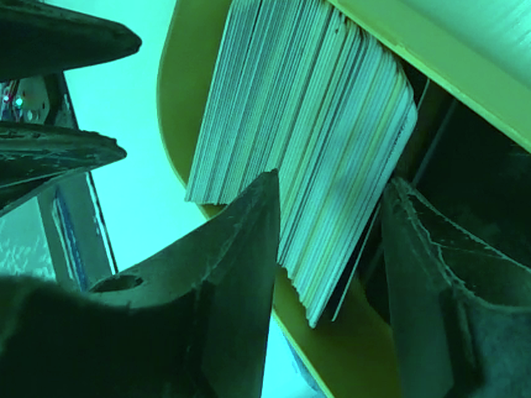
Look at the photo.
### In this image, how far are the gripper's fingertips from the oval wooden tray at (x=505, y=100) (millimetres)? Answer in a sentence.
It's 52 mm.

